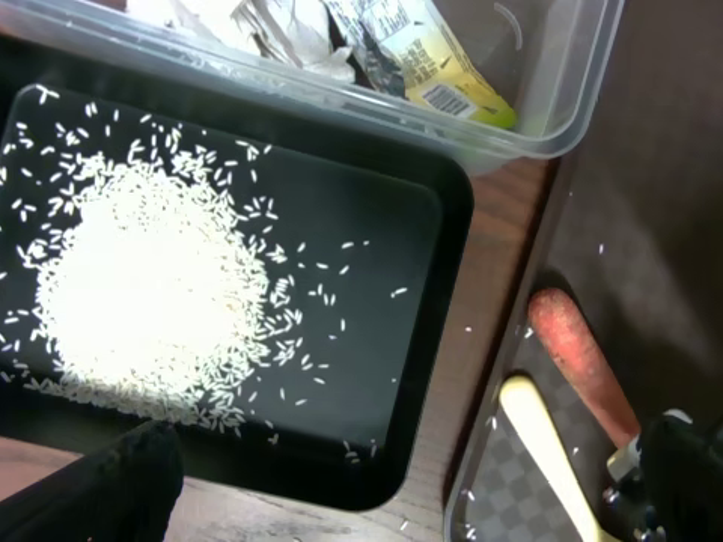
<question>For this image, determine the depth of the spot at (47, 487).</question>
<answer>roughly 0.072 m</answer>
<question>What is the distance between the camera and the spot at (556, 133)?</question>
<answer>roughly 0.193 m</answer>
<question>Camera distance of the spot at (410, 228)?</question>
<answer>roughly 0.284 m</answer>
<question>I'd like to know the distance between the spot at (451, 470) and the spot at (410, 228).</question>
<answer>roughly 0.146 m</answer>
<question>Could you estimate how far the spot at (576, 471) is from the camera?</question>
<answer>roughly 0.283 m</answer>
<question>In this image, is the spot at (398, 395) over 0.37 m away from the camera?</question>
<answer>no</answer>
